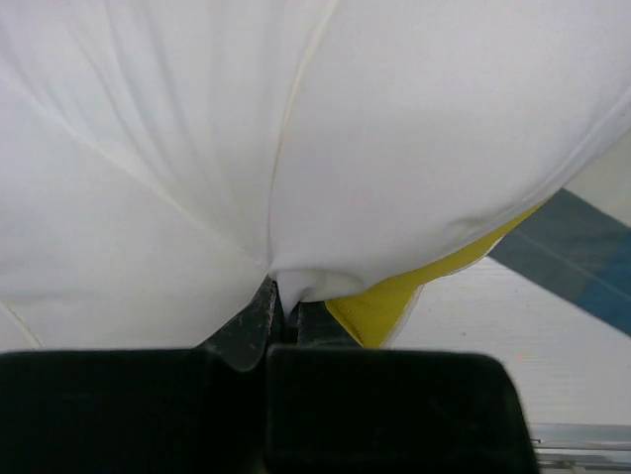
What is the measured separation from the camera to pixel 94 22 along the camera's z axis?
0.696 feet

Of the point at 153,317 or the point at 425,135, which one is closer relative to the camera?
the point at 425,135

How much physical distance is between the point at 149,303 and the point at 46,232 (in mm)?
83

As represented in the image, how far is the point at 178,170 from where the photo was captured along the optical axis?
0.229 meters

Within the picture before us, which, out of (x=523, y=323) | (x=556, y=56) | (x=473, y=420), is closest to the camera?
(x=473, y=420)

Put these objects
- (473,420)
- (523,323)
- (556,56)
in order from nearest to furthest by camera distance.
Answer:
1. (473,420)
2. (556,56)
3. (523,323)

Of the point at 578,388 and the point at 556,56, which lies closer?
the point at 556,56

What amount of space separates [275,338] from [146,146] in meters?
0.183

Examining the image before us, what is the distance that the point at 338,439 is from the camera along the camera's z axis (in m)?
0.030

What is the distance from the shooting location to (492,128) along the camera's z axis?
0.654 feet

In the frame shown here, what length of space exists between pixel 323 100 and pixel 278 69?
0.029 meters

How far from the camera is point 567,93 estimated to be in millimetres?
197

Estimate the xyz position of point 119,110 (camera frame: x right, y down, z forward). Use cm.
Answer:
(-11.4, -7.3, 22.3)

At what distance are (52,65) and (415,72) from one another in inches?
8.11

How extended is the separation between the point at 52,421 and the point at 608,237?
0.923ft

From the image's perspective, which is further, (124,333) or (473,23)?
(124,333)

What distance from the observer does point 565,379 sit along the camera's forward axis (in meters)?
0.258

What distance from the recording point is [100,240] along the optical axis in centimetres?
25.3

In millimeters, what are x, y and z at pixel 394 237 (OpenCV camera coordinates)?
(41, 0, 201)

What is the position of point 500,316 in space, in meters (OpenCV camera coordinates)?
(0.120, 0.052, 0.252)

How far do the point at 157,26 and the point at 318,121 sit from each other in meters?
0.101

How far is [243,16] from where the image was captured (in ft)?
0.661

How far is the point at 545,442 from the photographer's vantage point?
10.67 inches
